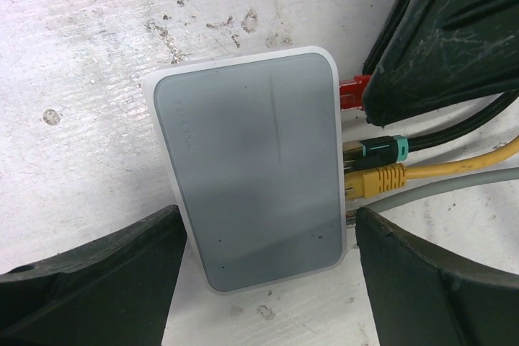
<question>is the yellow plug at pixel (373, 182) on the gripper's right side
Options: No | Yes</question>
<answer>Yes</answer>
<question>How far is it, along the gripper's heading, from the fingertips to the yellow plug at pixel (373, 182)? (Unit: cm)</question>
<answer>0.7 cm.</answer>
